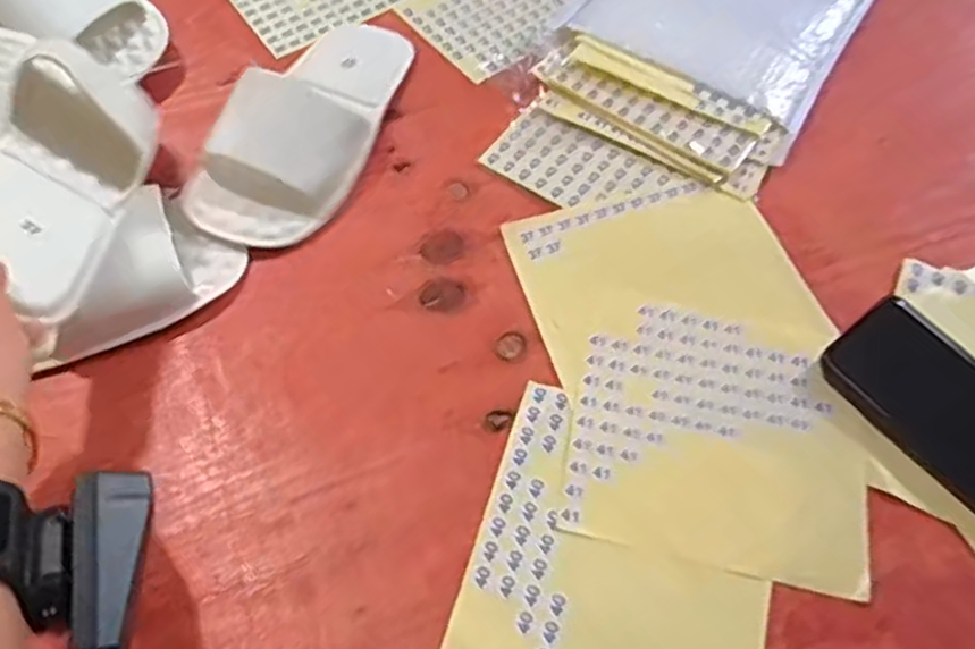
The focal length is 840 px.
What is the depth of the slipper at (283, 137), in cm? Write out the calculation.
Edges: (362, 23), (250, 249)
True size across the view ≈ 18.6 cm
Size in the image = √((362 - 250)² + (249 - 23)²) = 252 px
Depth = focal length · true size / size in the image = 840 · 18.6 / 252 = 62.0 cm
